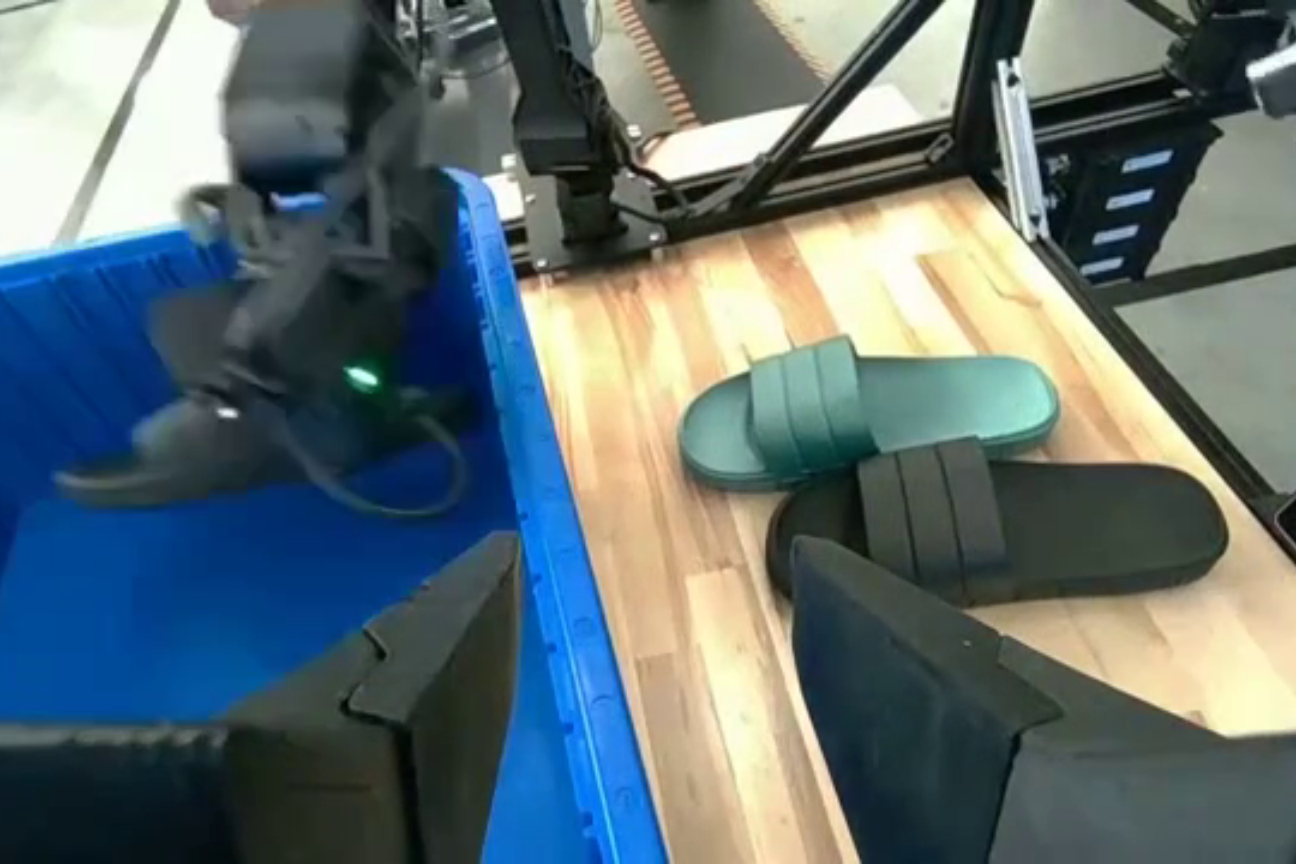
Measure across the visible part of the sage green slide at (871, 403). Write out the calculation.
Real size ≈ 26.1 cm
Endpoints: (680, 432), (1048, 377)
Size in the image = √((1048 − 680)² + (432 − 377)²) = 372 px
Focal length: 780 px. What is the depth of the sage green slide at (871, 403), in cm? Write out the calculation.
Distance = focal length × real size ÷ size in the image = 780 × 26.1 ÷ 372 = 54.7 cm
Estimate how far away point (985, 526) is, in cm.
44.6
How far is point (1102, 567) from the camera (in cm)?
45.5
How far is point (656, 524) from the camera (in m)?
0.553
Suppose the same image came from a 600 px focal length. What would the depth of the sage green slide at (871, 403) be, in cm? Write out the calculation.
Distance = focal length × real size ÷ size in the image = 600 × 26.1 ÷ 372 = 42.1 cm
